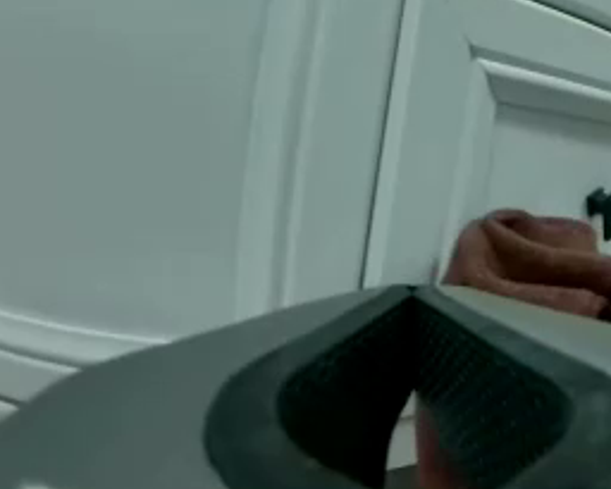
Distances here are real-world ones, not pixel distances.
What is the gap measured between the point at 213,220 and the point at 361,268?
0.063 meters

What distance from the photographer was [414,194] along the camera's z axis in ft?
0.470

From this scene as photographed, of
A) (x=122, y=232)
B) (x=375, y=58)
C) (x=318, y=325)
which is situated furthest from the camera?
(x=122, y=232)

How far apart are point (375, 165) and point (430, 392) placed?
8.3 cm

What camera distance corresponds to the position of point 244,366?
83mm

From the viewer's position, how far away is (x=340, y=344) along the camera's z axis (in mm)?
91

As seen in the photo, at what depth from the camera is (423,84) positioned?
12.3 cm

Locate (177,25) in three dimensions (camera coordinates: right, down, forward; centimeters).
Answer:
(-5.0, -7.4, 11.4)

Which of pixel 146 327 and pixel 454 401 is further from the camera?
pixel 146 327

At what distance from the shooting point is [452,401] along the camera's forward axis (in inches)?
3.94

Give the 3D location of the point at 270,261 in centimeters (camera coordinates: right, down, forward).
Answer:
(-1.4, 0.7, 15.1)

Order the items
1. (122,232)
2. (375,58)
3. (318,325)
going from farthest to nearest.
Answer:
(122,232)
(375,58)
(318,325)

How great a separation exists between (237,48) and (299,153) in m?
0.045

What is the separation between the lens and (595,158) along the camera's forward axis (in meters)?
0.156

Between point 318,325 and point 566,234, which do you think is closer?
point 318,325

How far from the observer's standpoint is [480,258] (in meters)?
0.124

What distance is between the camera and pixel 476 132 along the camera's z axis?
136mm

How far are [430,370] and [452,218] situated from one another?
0.069 metres

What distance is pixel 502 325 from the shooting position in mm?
86

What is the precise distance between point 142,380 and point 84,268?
9.2 centimetres

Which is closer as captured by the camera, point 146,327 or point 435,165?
point 435,165

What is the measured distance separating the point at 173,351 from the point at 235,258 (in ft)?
0.220

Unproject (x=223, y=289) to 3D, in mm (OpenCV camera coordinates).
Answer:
(-34, 19, 160)
